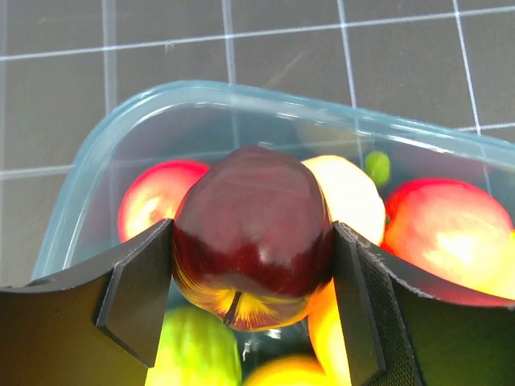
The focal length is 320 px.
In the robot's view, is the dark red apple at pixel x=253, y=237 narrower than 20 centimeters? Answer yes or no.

Yes

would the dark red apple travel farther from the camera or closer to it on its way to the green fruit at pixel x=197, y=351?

farther

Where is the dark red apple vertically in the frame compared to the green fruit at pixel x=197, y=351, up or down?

up

